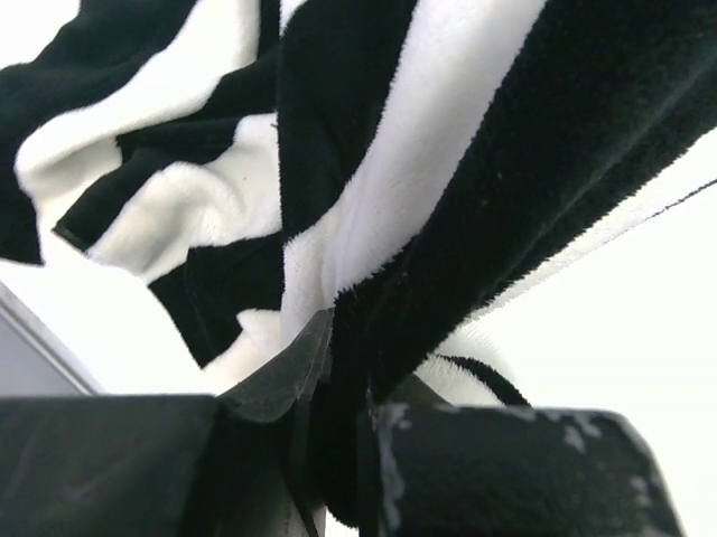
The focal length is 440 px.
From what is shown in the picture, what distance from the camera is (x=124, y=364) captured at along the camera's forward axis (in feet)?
0.911

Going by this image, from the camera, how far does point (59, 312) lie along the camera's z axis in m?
0.274

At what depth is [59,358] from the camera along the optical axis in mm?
313
